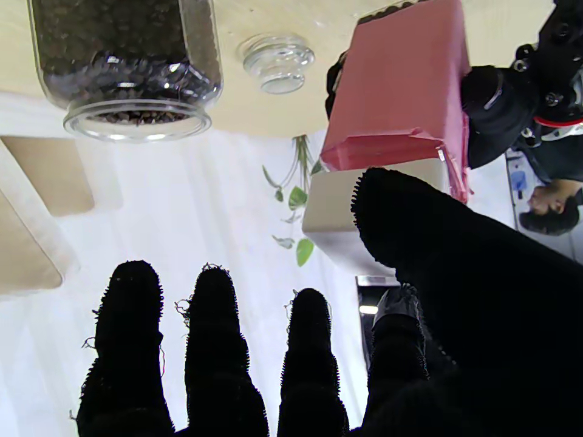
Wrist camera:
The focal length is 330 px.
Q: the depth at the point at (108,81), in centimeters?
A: 19.8 cm, roughly.
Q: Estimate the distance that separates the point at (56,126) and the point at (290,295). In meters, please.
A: ~0.659 m
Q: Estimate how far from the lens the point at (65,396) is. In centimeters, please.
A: The camera is 43.4 cm from the point at (65,396).
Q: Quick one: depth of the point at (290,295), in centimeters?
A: 93.4 cm, roughly.
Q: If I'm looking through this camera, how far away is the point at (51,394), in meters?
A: Maybe 0.422 m.
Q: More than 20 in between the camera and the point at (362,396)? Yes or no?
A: yes
